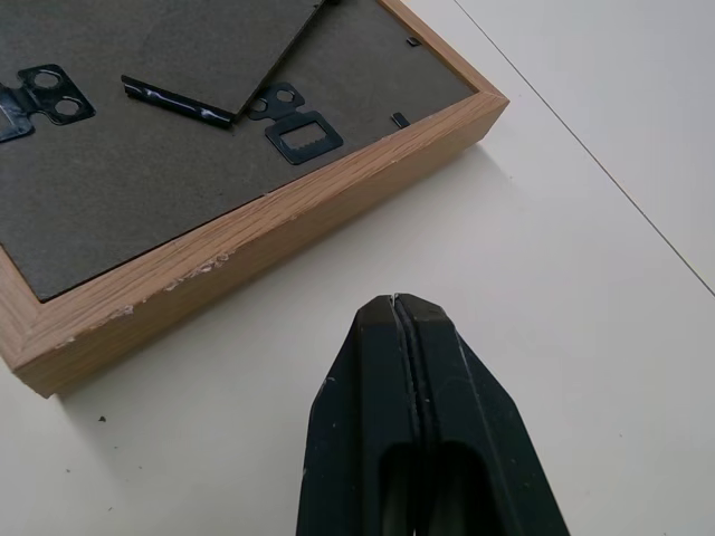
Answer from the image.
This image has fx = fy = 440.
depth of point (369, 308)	8.7 cm
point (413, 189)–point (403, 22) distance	7.0 cm
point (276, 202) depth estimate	11.9 cm
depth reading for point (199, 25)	13.8 cm
